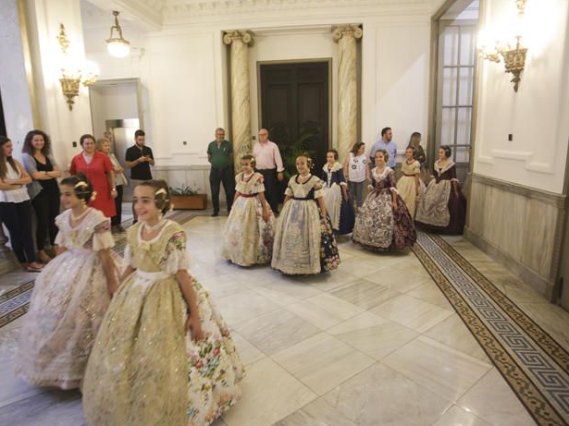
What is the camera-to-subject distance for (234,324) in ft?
10.3

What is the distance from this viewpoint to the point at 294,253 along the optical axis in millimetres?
4058

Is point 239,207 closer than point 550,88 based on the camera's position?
No

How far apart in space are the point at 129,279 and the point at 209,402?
756 mm

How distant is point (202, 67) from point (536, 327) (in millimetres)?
7488

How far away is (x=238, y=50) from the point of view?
25.9 ft

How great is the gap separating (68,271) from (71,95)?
12.3 ft

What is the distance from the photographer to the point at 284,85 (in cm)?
841

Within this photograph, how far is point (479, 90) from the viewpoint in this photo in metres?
5.04

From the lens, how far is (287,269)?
4.08 m

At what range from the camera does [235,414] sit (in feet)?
6.92

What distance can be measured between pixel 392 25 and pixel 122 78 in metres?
5.84

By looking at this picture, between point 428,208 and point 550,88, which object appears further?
point 428,208

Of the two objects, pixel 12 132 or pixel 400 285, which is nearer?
pixel 400 285

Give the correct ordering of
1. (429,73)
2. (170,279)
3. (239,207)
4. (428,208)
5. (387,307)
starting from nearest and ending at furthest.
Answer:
1. (170,279)
2. (387,307)
3. (239,207)
4. (428,208)
5. (429,73)

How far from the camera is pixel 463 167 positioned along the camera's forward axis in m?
7.86

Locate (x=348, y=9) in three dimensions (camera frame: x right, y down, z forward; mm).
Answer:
(1282, -4085, 7473)

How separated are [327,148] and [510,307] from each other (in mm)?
5693

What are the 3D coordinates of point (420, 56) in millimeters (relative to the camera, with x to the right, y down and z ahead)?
(2727, -3135, 7463)

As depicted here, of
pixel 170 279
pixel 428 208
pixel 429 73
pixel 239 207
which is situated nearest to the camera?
pixel 170 279

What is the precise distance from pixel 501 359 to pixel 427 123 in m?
5.94

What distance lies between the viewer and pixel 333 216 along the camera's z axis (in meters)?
5.86

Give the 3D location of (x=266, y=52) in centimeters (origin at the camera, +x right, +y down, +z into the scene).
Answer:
(-39, -356, 826)
